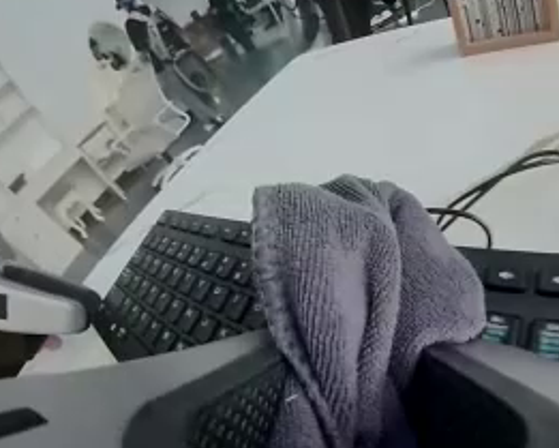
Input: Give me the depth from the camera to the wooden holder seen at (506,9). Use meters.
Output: 0.200 meters.
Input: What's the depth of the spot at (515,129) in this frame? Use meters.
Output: 0.164 meters.
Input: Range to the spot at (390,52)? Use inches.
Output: 13.7 inches.
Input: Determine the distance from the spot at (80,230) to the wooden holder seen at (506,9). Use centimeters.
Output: 348.4 centimeters.
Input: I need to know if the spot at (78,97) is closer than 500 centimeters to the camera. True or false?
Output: True.
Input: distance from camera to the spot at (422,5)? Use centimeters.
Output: 256.0 centimeters.
